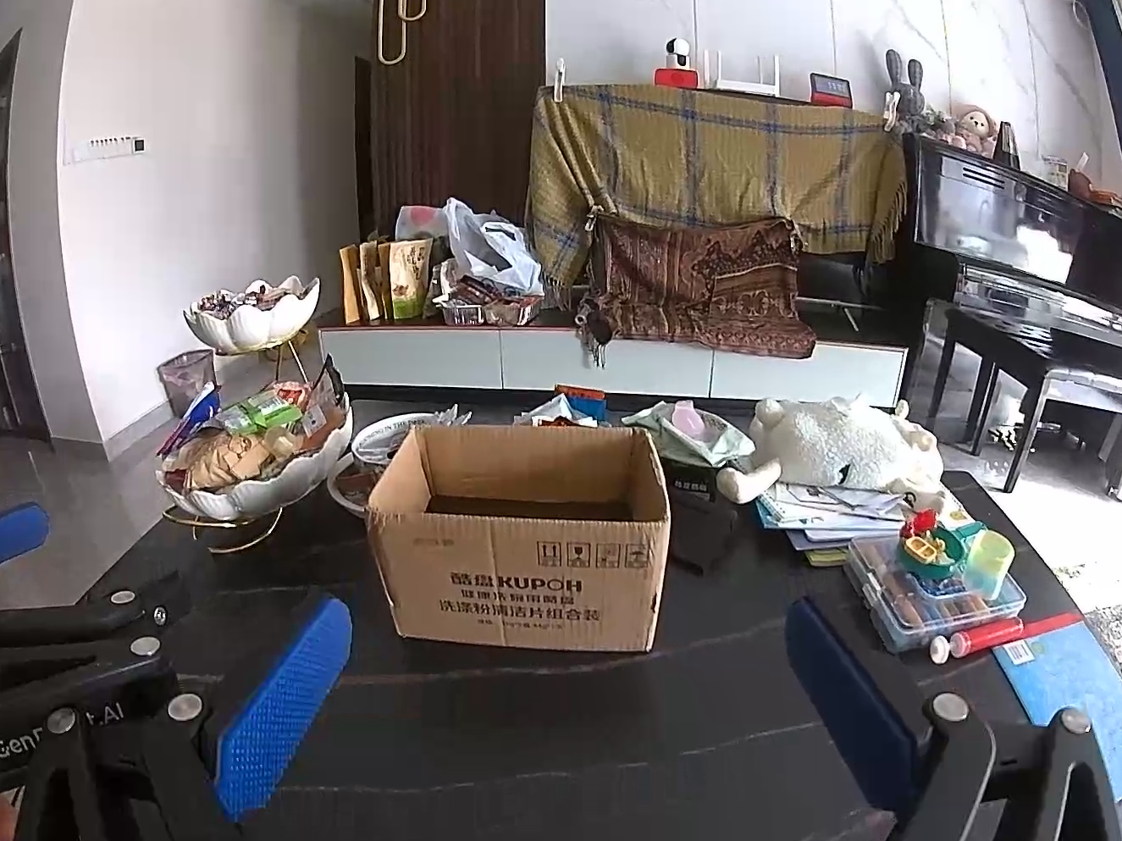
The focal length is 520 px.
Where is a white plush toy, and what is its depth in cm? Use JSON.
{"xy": [837, 443], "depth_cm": 57.8}
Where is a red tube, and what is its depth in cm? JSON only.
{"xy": [986, 636], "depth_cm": 37.2}
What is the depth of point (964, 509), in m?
0.604
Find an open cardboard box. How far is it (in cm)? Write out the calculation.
Position in the image: (523, 565)
Endpoints: (368, 529), (669, 543)
Apparent span = sqrt((669 - 368)^2 + (543 - 529)^2) = 301 px
True span: about 23.2 cm
Distance = focal length * true span / apparent span = 520 * 23.2 / 301 = 40.1 cm
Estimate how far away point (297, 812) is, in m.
0.273
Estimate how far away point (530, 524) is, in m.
0.371
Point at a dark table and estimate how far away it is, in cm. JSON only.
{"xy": [583, 776], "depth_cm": 32.8}
